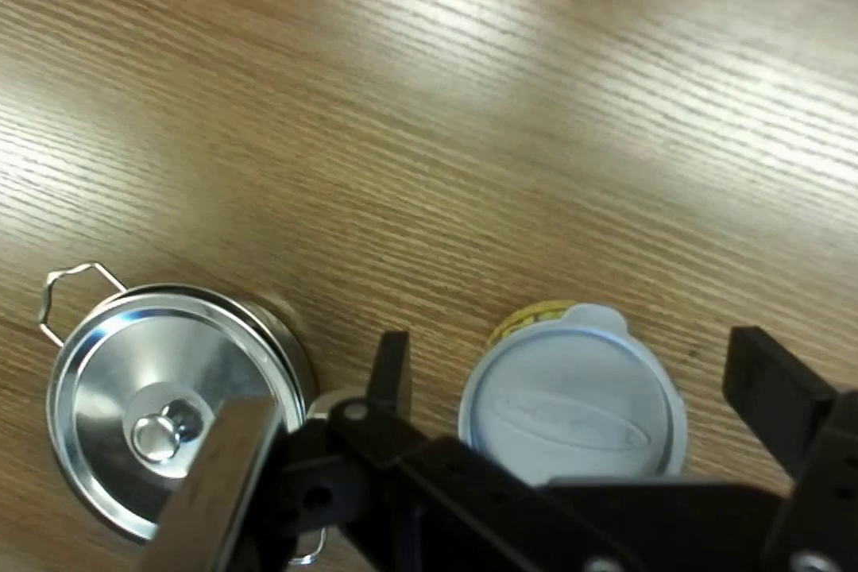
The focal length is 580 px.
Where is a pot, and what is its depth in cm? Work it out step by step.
Location: (163, 365)
Edge pixels: (50, 442), (240, 300)
Span in pixels = √((240 - 50)² + (442 - 300)²) = 237 px
Real span ≈ 9.0 cm
Depth = focal length × real span / span in pixels = 580 × 9.0 / 237 = 22.0 cm
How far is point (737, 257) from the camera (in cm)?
22.7
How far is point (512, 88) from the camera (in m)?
0.23
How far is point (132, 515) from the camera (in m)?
0.22
